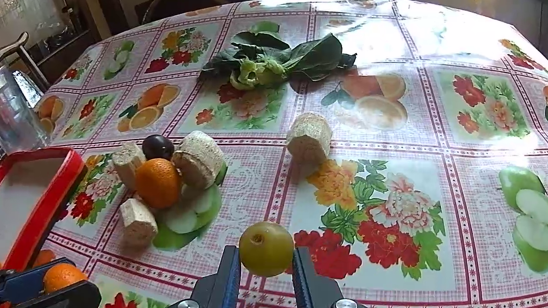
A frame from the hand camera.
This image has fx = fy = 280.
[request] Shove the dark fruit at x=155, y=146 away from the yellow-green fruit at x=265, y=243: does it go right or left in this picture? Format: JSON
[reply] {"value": "left"}
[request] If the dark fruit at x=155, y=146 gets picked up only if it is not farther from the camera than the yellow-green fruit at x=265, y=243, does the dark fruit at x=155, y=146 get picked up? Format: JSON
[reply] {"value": "no"}
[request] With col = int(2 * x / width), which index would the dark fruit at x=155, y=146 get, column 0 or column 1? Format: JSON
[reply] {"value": "column 0"}
